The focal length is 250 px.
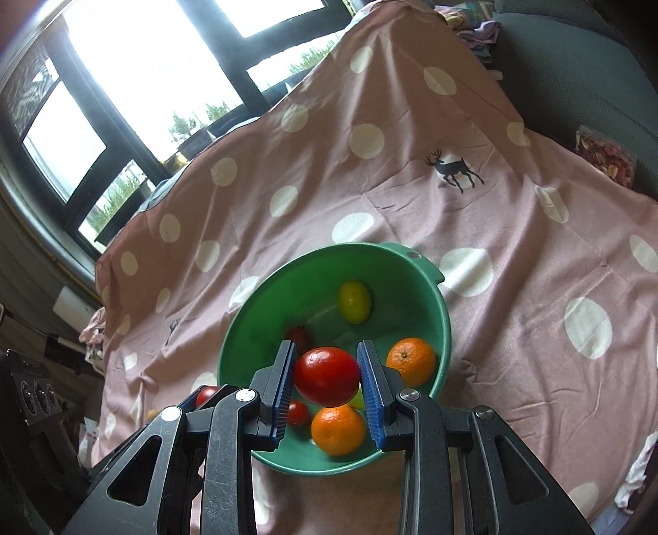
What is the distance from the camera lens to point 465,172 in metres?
0.337

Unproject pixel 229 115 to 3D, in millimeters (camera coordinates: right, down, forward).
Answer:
(-477, -808, 963)

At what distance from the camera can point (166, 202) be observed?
51.9 centimetres

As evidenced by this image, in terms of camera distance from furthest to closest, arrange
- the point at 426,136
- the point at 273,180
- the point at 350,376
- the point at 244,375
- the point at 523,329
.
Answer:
the point at 273,180, the point at 426,136, the point at 244,375, the point at 523,329, the point at 350,376

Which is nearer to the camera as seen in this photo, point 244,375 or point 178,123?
point 244,375

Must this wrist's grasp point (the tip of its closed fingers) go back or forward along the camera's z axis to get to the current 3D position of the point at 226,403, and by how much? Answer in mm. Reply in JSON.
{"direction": "back", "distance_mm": 56}

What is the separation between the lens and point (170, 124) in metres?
0.898

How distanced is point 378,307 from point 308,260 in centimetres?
8.8

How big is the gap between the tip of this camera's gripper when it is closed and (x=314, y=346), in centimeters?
15.6

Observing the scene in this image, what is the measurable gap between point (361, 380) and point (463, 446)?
5.4 cm

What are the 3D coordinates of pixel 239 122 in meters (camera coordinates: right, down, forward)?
(-0.429, -0.776, 0.996)

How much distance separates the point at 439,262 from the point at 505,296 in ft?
0.298

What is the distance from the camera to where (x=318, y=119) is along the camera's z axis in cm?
44.6

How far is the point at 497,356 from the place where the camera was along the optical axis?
18.6 cm

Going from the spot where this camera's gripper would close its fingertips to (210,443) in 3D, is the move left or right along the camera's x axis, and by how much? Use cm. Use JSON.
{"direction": "left", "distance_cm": 3.4}

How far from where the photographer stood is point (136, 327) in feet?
1.778

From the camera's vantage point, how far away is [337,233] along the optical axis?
0.385m

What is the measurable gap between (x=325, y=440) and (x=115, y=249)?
755mm

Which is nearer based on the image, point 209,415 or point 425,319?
point 209,415

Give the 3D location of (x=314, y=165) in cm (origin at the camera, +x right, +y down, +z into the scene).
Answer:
(-2.7, -23.0, 46.3)

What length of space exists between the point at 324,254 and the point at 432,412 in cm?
20.1

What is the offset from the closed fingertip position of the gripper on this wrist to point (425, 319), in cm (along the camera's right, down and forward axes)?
(8.6, -0.3, 8.4)

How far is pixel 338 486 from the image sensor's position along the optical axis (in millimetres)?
171

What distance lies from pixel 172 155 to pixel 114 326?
91.1cm

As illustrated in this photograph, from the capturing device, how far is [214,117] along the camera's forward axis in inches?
38.23

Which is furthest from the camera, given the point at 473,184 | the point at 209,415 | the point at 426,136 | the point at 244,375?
the point at 426,136

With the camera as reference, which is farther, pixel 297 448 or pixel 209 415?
pixel 297 448
